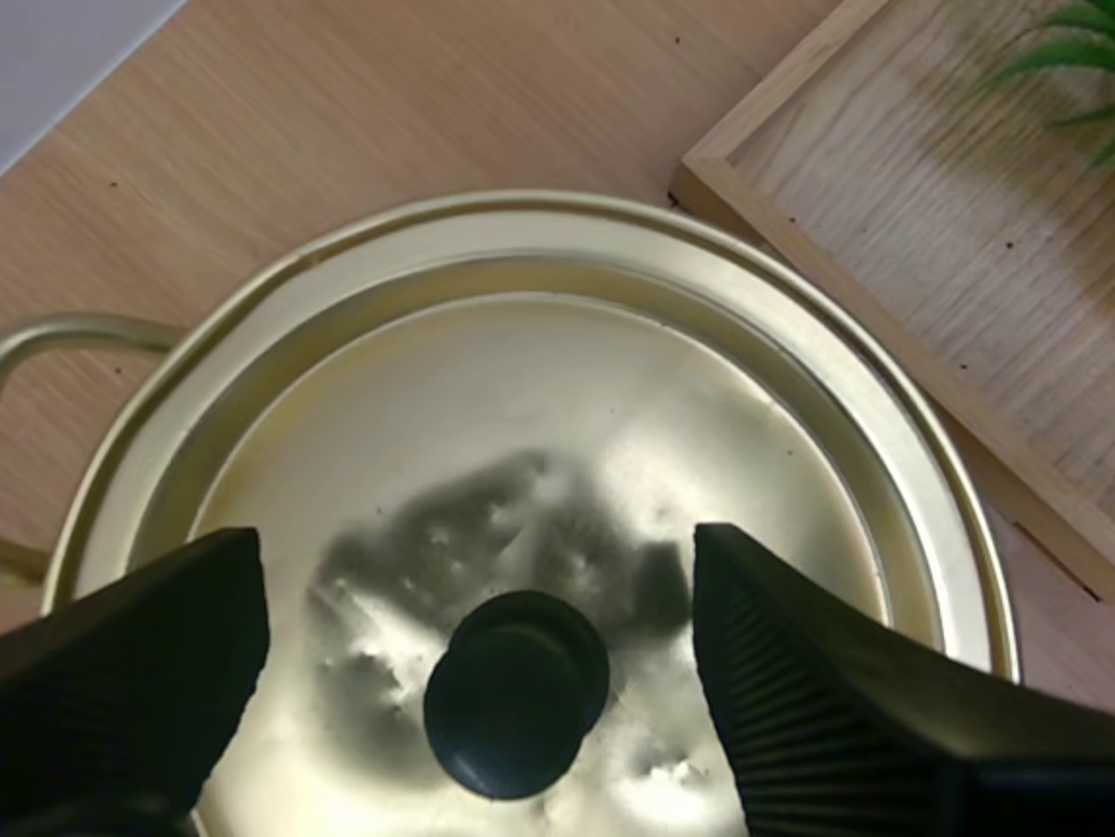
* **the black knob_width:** 2.3 centimetres
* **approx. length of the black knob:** 3.2 centimetres
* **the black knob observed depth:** 10.4 centimetres
